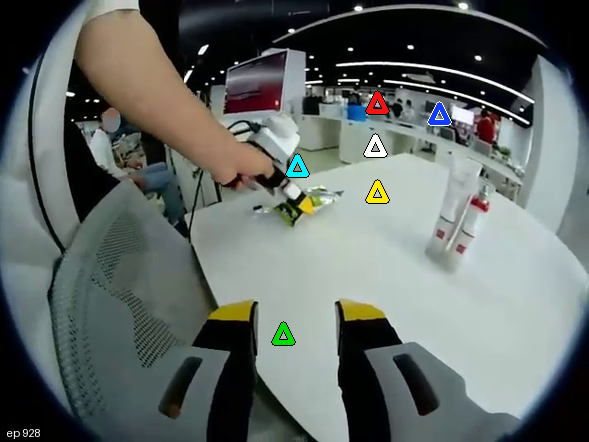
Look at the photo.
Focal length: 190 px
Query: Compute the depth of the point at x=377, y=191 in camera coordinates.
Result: About 0.51m
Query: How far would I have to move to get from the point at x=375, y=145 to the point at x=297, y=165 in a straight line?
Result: About 1.23m
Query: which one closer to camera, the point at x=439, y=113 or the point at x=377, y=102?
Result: The point at x=439, y=113
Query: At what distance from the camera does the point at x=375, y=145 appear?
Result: About 2.48m
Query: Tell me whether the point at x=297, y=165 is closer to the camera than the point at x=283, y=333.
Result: No
